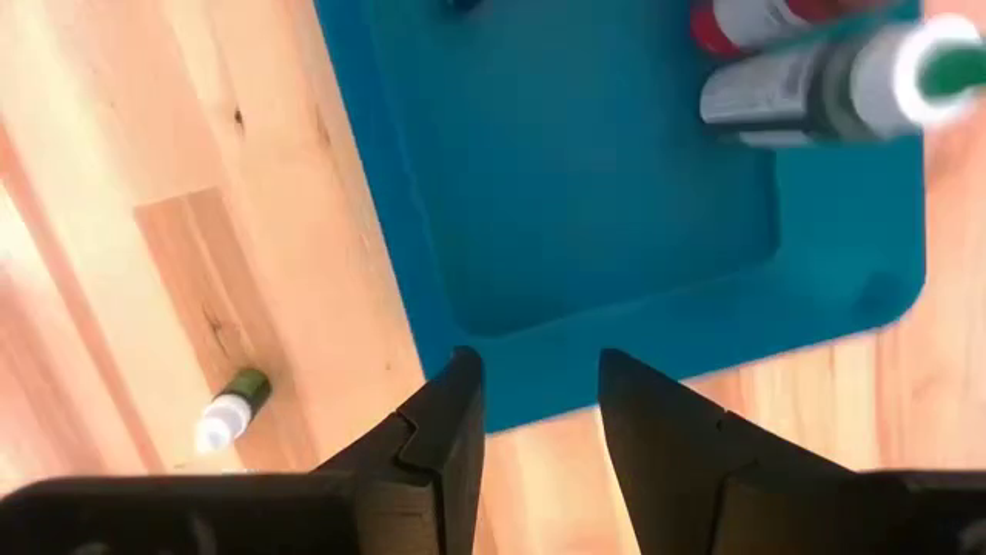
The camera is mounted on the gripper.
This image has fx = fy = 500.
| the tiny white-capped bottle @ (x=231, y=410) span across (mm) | 18 |
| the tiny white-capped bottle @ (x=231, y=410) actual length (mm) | 43 |
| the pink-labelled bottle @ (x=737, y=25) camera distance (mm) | 183 |
